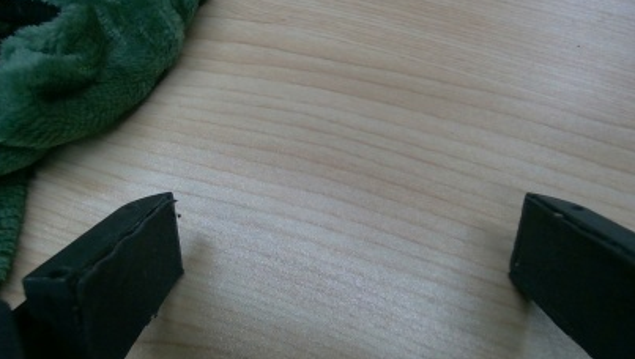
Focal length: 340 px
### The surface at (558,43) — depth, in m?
Looks like 0.136 m.

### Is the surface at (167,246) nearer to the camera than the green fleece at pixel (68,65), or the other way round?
Pretty sure it's the surface at (167,246).

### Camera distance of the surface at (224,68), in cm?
I'd say 12.9 cm.

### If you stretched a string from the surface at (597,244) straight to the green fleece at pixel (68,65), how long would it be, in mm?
Somewhere around 134 mm.

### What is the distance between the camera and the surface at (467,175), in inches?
4.2 in.

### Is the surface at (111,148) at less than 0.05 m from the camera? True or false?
false

